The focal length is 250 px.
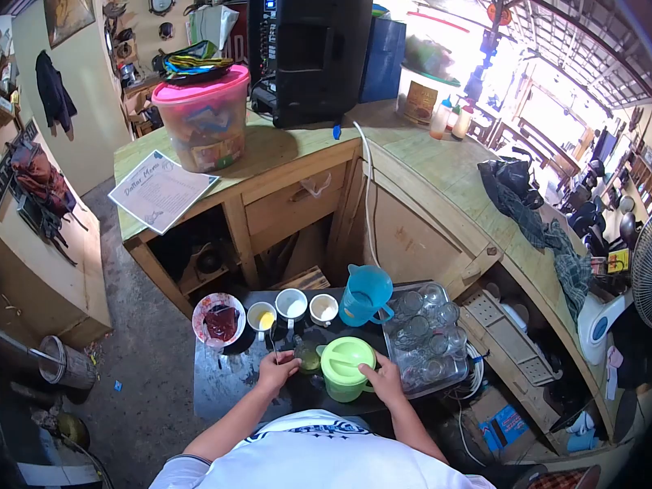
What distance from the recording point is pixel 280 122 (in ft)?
2.457

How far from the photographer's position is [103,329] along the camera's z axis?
1.246m

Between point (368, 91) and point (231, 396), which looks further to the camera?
point (368, 91)

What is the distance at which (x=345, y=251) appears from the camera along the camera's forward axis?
1290 mm

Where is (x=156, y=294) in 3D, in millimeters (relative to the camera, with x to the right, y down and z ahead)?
(-1210, 371, 1480)

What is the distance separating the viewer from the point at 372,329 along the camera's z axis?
0.718m

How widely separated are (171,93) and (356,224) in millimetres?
882

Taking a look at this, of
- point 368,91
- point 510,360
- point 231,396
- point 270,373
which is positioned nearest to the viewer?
point 270,373

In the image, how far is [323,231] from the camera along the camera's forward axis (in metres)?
1.274

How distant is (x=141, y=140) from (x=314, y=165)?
0.687 metres

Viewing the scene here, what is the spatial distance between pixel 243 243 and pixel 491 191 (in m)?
0.832

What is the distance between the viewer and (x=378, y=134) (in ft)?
2.702

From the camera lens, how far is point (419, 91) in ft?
2.596

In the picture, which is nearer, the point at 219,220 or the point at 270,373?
the point at 270,373

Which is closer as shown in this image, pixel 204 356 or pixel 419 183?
pixel 204 356

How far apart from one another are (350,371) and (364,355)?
0.044 meters

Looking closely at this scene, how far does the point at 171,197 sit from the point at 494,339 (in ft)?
3.786

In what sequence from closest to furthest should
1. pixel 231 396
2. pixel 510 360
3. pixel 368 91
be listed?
pixel 231 396 → pixel 510 360 → pixel 368 91

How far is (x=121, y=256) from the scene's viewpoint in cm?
160.4

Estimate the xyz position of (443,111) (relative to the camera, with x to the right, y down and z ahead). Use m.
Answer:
(0.461, -0.508, 0.794)

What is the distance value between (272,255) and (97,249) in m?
1.773

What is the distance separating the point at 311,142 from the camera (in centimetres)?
73.4

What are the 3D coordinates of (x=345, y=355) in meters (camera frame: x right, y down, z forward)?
(0.042, 0.225, 0.477)
